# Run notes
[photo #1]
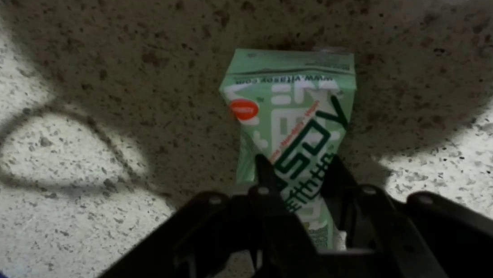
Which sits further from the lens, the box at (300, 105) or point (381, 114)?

point (381, 114)

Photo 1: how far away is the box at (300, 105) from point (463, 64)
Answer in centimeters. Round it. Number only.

10

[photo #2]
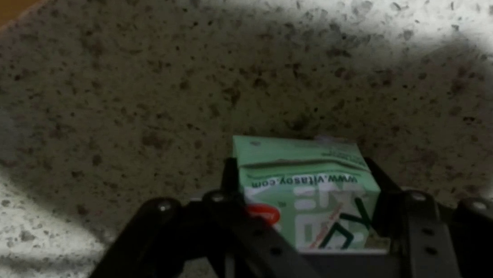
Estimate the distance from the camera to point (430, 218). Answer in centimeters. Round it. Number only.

10

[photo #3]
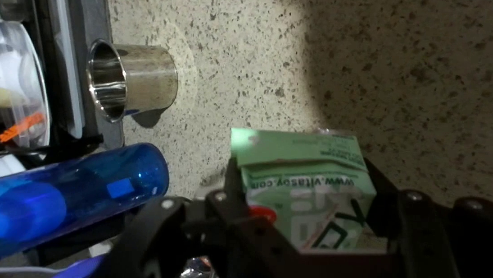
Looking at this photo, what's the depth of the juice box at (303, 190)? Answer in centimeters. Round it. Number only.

14

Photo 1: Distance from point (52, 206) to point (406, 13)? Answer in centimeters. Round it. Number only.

31

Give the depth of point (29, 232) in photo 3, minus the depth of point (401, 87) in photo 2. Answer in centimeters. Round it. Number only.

20

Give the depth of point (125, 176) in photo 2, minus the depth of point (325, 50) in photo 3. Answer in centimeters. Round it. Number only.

-9

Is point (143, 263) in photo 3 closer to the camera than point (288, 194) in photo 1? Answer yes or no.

Yes.

